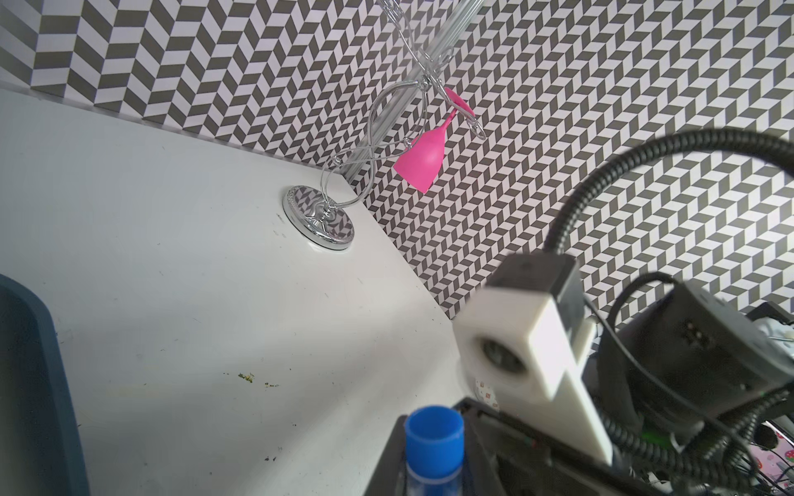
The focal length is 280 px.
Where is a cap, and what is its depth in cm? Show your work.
Location: (435, 443)
Endpoints: (406, 442), (463, 442)
Size in pixels = 463 − 406 = 57 px
Real size ≈ 1.5 cm
Distance = focal length × real size ÷ size in pixels = 280 × 1.5 ÷ 57 = 7.4 cm
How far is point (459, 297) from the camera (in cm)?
76.8
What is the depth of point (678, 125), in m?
0.537
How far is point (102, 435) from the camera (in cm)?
21.0
